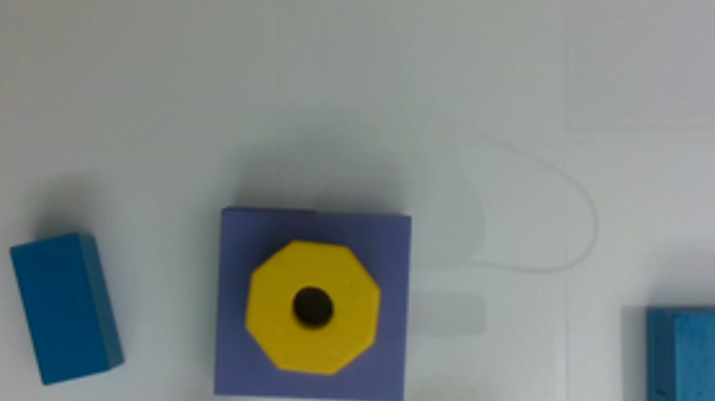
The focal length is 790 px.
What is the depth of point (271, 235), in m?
0.33
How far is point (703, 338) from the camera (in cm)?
32.9
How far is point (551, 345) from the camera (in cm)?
35.9
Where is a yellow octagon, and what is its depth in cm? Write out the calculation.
Location: (315, 302)
Opposite edges: (305, 372), (321, 244)
Apparent size = sqrt((321 - 305)^2 + (372 - 244)^2) = 129 px
Physical size ≈ 5.0 cm
Depth = focal length * physical size / apparent size = 790 * 5.0 / 129 = 30.6 cm
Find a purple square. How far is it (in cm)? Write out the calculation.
Location: (253, 235)
Opposite edges: (221, 301), (406, 308)
Apparent size = sqrt((406 - 221)^2 + (308 - 301)^2) = 185 px
Physical size ≈ 7.8 cm
Depth = focal length * physical size / apparent size = 790 * 7.8 / 185 = 33.3 cm
